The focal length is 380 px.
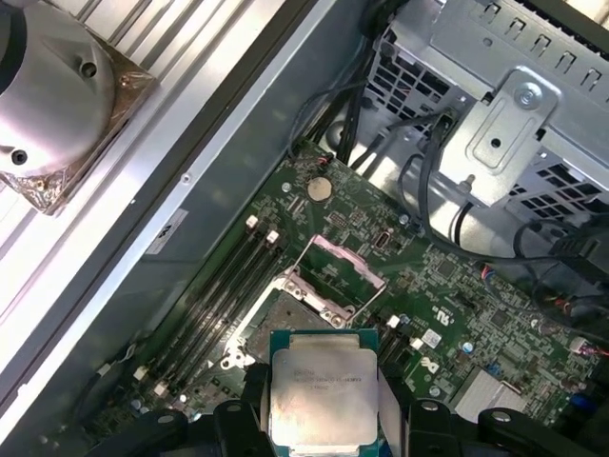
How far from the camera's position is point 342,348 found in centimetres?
15.5

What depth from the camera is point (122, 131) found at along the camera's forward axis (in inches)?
13.60

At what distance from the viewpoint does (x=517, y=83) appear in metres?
0.23

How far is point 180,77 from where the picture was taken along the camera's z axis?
349mm

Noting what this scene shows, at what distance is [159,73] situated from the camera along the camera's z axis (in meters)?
0.35

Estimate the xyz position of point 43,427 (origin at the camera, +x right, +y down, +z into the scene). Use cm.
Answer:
(-15.9, 12.0, 23.0)

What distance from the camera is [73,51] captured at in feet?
0.99

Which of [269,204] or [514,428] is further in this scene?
[269,204]

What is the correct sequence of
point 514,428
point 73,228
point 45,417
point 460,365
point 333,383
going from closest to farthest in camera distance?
point 514,428
point 333,383
point 45,417
point 460,365
point 73,228

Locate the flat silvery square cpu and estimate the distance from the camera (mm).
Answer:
[322, 389], 152 mm

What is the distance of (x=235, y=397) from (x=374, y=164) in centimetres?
22.7

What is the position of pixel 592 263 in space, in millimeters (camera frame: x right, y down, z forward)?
(181, 19, 233)

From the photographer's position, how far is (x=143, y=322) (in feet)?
0.94

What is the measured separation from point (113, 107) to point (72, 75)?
4.6cm

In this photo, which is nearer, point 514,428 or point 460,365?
point 514,428

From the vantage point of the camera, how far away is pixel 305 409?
15.1cm

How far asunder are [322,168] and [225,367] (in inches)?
7.13

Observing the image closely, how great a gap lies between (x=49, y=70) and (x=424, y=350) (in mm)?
358
